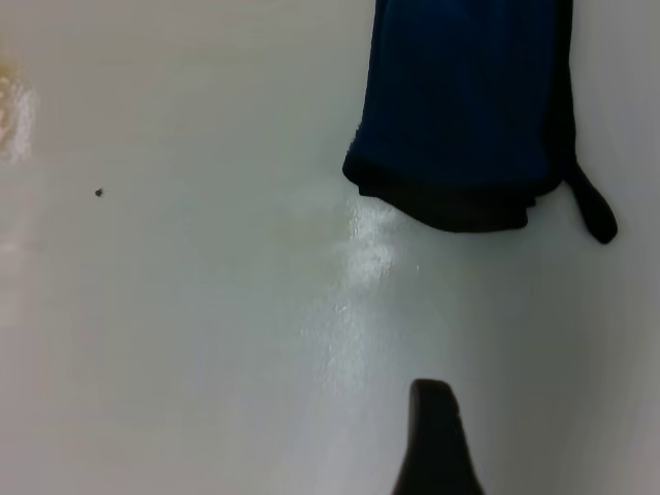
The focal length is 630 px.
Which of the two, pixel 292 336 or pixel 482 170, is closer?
pixel 482 170

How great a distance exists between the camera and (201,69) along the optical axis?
33.0cm

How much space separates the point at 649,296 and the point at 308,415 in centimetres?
18.0

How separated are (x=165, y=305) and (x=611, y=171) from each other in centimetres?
23.7

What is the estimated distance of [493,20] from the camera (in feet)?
0.993

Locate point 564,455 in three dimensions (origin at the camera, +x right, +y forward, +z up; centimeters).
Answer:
(12.0, 31.7, -10.1)

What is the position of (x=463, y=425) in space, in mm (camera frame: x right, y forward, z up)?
(71, 320, -88)

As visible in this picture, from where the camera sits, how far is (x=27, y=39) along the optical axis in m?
0.338

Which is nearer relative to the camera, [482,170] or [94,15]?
[482,170]

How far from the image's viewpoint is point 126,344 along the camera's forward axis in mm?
336

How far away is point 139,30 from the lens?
332 mm

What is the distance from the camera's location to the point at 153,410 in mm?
335

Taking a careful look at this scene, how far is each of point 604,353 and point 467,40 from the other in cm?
16.8

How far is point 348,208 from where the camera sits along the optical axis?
1.065 feet

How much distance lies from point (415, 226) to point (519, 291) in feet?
0.202

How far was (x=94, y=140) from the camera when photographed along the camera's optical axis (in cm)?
33.5

